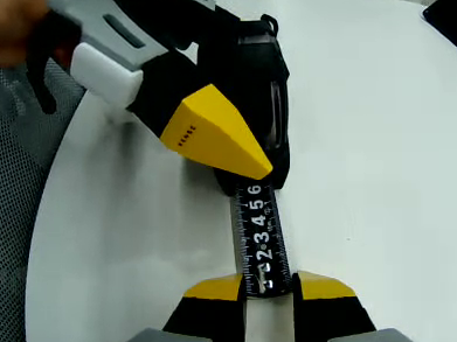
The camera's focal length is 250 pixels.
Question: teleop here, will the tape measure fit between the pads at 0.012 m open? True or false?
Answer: False

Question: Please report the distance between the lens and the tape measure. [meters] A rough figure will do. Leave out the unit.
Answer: 0.12

